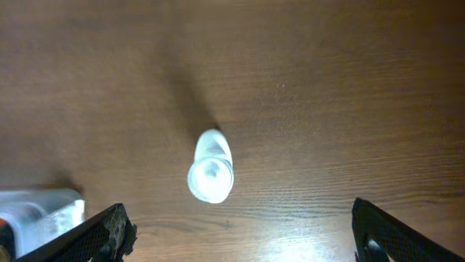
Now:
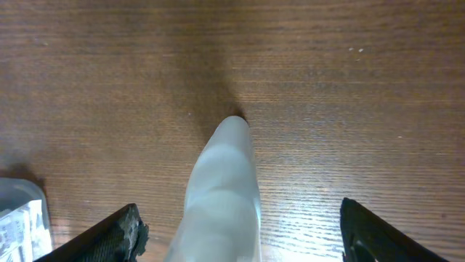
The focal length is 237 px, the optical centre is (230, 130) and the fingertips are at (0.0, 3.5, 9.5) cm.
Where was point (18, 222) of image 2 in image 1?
[63, 214]
